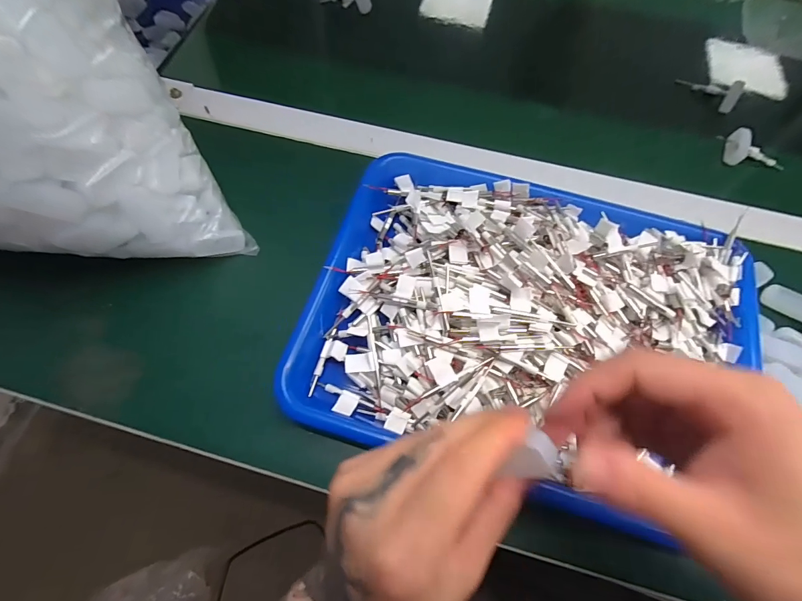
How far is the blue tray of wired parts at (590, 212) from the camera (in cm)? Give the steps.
Endpoints: (338, 230), (757, 368)
Real size ≈ 33.7 cm
Size in the image = √((757 − 338)² + (368 − 230)²) = 441 px
Focal length ≈ 380 px
Depth = focal length × real size / size in the image = 380 × 33.7 / 441 = 29.0 cm
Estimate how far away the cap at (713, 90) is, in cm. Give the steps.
Endpoints: (676, 83), (744, 84)
Real size ≈ 7.9 cm
Size in the image = √((744 − 676)² + (84 − 83)²) = 68 px
Depth = focal length × real size / size in the image = 380 × 7.9 / 68 = 44.1 cm
